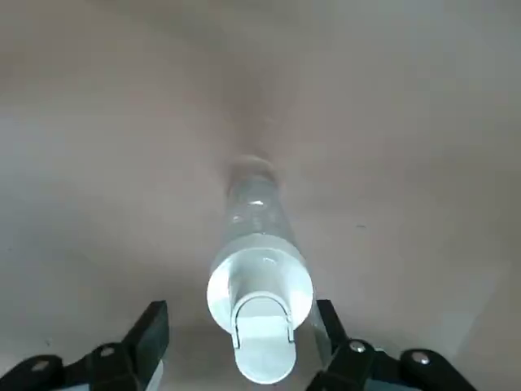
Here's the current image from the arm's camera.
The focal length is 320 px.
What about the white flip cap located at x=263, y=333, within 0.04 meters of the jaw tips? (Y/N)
Y
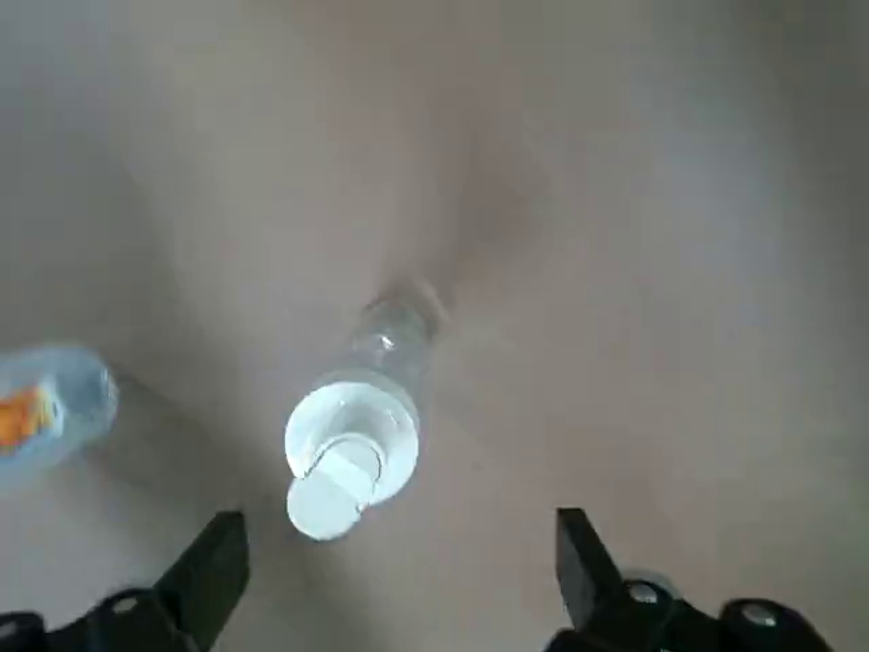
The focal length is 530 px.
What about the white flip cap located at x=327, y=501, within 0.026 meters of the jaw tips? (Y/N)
N
